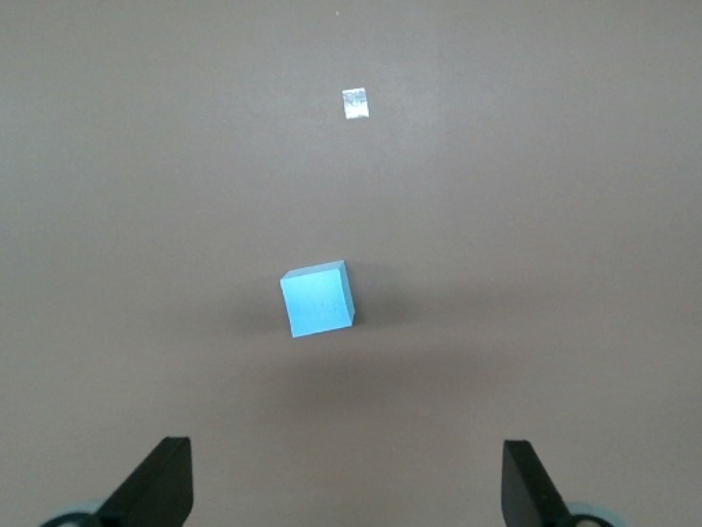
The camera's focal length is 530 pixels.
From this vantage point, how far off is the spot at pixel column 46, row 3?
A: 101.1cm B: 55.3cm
B: 55.3cm

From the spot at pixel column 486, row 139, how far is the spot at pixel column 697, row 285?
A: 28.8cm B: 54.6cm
A: 28.8cm

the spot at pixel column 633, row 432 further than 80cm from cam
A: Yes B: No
B: No

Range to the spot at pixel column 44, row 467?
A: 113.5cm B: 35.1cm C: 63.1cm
C: 63.1cm

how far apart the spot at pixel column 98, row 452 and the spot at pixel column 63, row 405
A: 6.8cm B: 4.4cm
A: 6.8cm

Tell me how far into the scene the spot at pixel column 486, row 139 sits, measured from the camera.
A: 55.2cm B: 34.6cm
A: 55.2cm

